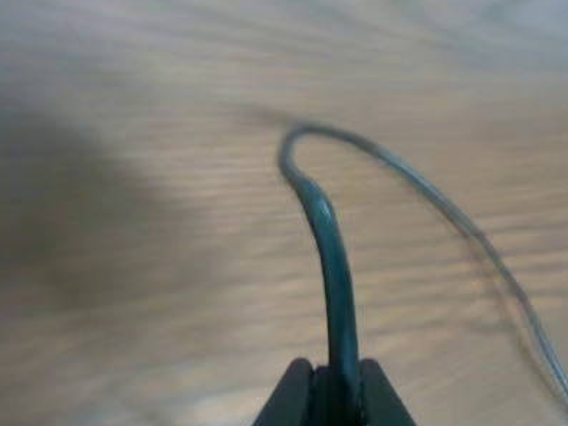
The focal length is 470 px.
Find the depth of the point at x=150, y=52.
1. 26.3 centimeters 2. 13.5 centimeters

1

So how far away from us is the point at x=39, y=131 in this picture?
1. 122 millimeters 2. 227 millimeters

2

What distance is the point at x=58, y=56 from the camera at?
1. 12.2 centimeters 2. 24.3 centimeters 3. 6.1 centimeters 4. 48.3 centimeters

2

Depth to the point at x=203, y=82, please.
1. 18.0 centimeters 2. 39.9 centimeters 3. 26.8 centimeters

3

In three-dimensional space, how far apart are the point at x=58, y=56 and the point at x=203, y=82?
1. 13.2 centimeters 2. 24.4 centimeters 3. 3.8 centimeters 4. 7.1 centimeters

4

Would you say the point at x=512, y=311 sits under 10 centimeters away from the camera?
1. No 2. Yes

1

